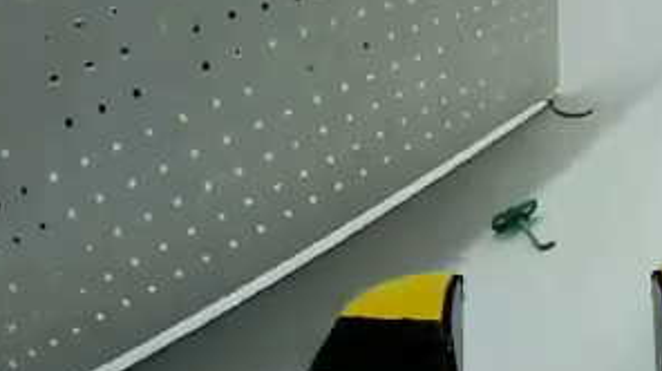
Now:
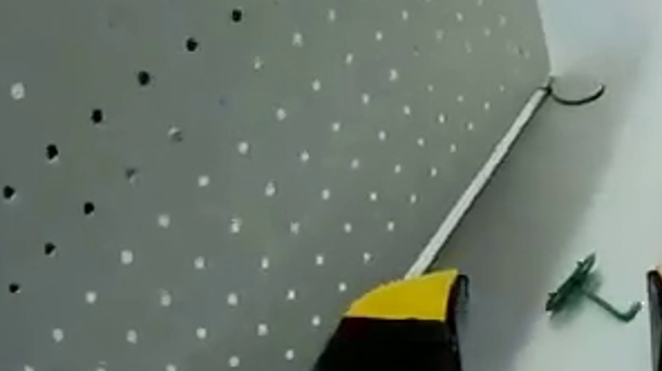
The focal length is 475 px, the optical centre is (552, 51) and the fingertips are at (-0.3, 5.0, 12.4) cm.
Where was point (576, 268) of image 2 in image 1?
[517, 206]
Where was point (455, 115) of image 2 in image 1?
[455, 102]
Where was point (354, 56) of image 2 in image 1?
[394, 37]
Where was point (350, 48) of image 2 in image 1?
[391, 31]
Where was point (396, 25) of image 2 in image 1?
[429, 26]
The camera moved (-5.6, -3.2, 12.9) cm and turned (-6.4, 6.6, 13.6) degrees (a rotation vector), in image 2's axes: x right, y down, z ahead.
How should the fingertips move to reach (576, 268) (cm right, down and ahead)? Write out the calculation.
Same point in image 1: (517, 206)
Lens distortion: too large to triangulate
Depth ≈ 25.0 cm
Right of the camera ≈ 1.4 cm
Down from the camera ≈ 12.4 cm
Offset = (right, down, depth) − fingertips = (1.4, 12.4, 25.0) − (-0.3, 5.0, 12.4) = (1.7, 7.4, 12.6) cm
Would closing now pinch that exact spot? no
